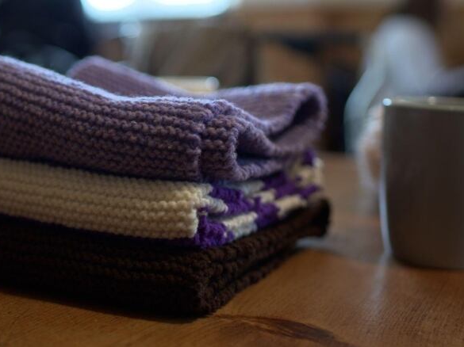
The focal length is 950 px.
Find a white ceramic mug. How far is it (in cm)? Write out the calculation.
Pixel: (449, 179)
Edge pixels: (439, 266), (458, 98)
Size in pixels = √((458 − 439)² + (266 − 98)²) = 169 px
Real size ≈ 9.9 cm
Distance = focal length × real size ÷ size in pixels = 950 × 9.9 ÷ 169 = 55.7 cm
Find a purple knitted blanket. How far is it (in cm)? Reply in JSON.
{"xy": [118, 121], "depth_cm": 47.5}
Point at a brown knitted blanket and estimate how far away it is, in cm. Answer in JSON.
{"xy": [116, 258], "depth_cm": 48.6}
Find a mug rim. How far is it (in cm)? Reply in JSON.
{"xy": [454, 104], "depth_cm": 60.7}
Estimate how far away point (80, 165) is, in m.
0.50
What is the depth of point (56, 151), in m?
0.49
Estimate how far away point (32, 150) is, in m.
0.50
